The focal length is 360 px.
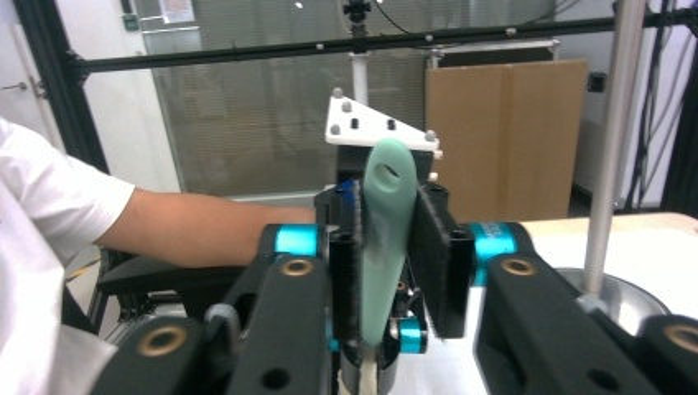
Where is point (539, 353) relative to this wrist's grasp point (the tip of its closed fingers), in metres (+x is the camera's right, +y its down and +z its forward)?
(0.017, 0.015, -0.064)

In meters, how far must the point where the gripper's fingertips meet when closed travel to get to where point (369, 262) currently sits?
0.023

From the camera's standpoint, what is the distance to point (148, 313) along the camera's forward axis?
4.705 feet

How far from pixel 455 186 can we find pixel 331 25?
1.438 metres

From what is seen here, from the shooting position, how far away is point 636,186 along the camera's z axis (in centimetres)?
114.6

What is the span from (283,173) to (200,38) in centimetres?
107.9

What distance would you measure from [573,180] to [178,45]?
271.8 cm

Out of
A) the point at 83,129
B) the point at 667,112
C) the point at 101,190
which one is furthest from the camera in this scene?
the point at 667,112

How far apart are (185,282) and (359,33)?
0.892 metres

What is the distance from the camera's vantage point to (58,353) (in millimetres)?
298

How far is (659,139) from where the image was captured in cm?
119.9

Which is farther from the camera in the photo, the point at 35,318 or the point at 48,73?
the point at 48,73

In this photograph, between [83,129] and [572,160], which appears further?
[572,160]

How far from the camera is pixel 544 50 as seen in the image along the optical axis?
5.827 feet

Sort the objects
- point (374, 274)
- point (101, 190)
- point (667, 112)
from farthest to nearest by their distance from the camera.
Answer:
point (667, 112) → point (101, 190) → point (374, 274)

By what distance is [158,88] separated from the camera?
2454 mm

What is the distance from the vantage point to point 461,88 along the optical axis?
1681mm

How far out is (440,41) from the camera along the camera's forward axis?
3.429 ft

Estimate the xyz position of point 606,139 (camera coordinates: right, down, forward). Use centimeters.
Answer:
(25.5, -5.7, 35.1)

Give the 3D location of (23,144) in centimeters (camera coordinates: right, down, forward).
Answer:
(-32.2, -5.2, 35.1)

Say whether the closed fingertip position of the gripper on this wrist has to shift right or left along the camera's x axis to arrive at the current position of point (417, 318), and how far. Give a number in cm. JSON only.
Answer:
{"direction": "right", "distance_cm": 2.5}

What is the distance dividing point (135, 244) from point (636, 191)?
138.6 cm

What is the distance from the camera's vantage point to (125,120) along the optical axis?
7.920ft

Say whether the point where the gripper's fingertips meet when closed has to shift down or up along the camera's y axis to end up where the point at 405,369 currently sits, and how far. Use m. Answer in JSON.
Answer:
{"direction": "down", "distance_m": 0.158}

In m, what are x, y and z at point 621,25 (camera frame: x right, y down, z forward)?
(0.240, -0.151, 0.312)

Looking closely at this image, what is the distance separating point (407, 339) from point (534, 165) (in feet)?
6.145
